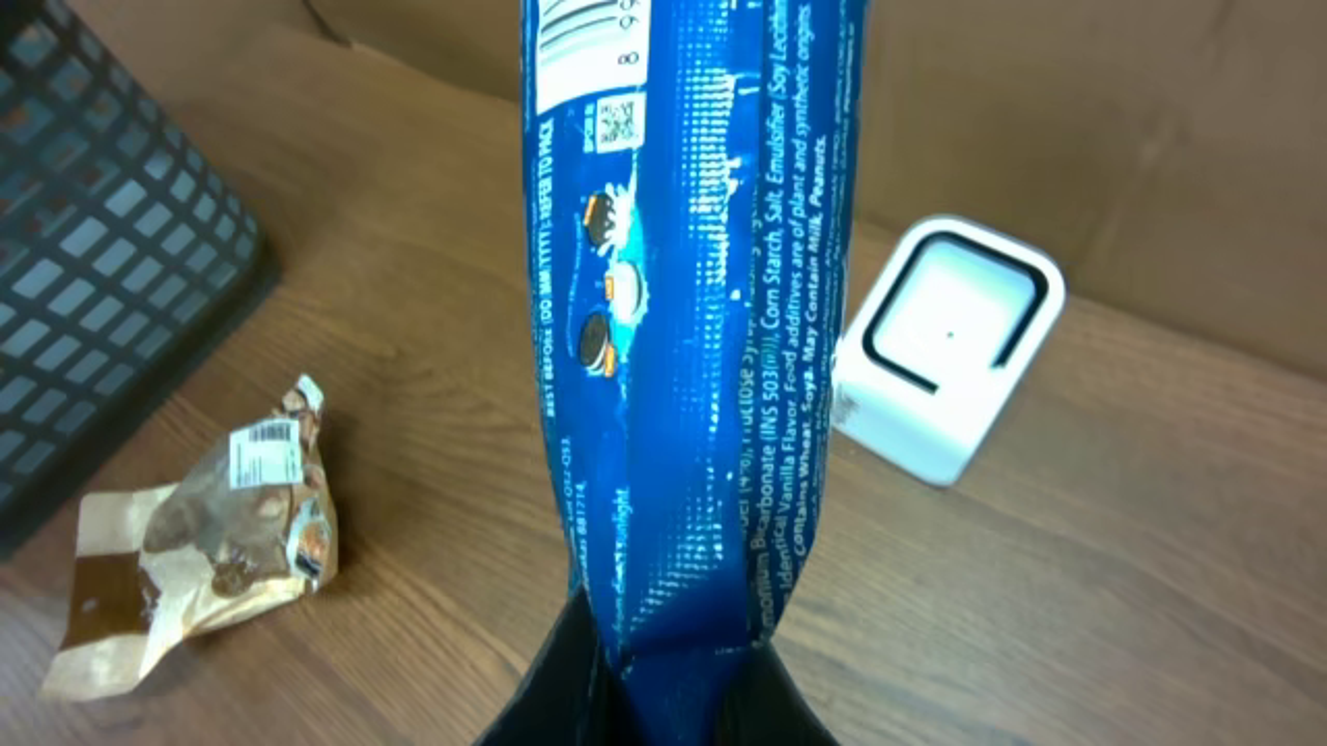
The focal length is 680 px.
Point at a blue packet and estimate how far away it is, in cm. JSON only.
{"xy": [685, 270], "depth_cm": 6.5}
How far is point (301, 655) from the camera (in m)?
0.425
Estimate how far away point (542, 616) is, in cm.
40.7
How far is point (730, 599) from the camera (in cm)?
7.0
